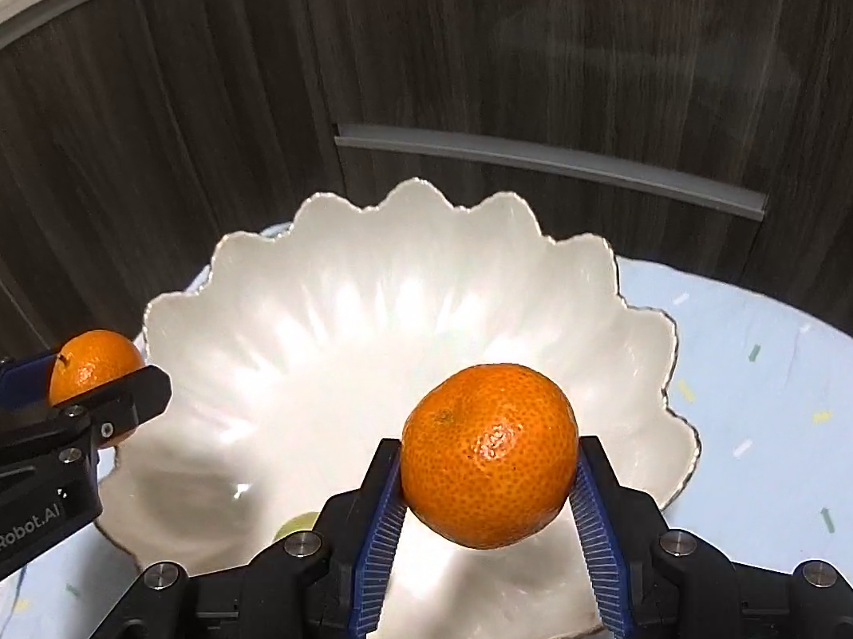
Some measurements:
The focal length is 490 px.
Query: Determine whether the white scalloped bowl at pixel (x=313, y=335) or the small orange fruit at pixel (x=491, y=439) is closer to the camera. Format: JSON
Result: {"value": "small orange fruit"}
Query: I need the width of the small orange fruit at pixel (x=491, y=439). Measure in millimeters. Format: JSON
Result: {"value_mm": 39}
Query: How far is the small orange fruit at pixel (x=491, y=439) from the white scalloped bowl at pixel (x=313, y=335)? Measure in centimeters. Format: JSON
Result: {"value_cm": 22.1}
